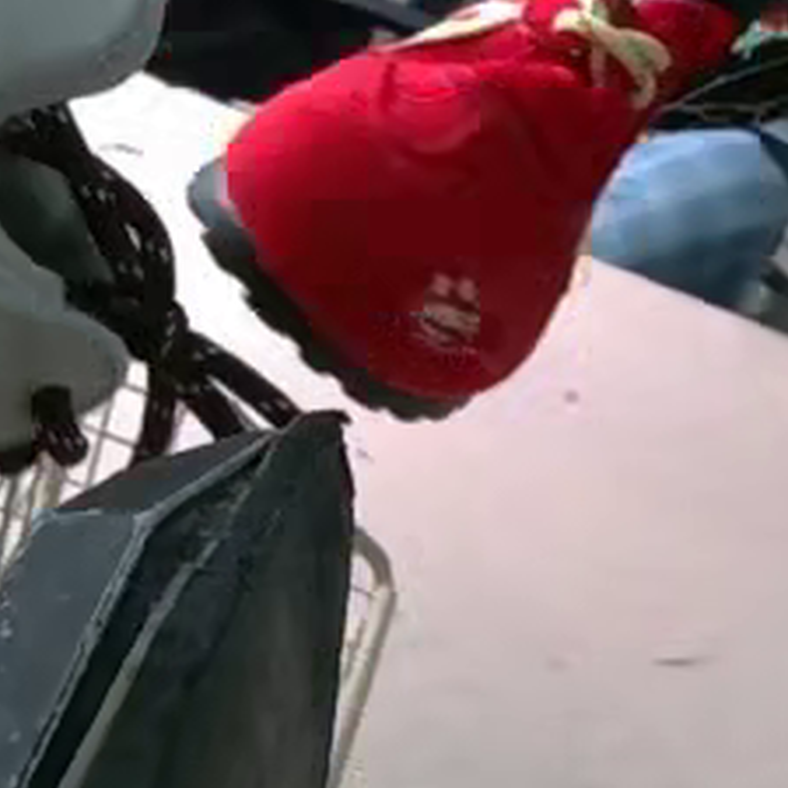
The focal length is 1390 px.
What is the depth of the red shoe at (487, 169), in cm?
27.7
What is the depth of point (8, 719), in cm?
6.2
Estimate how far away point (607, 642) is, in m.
0.455
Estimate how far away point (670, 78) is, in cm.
30.4
